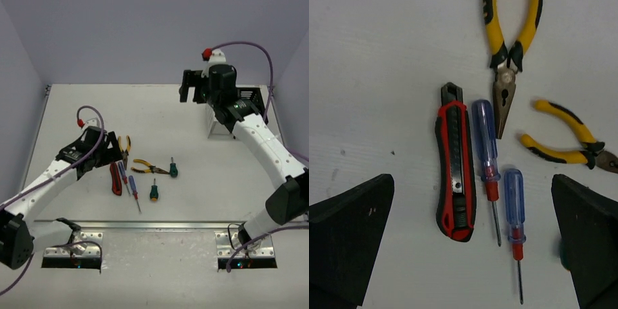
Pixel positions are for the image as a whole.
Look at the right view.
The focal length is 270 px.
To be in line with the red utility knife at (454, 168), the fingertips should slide 2.0 cm left.
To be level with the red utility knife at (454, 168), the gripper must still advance 6.2 cm.
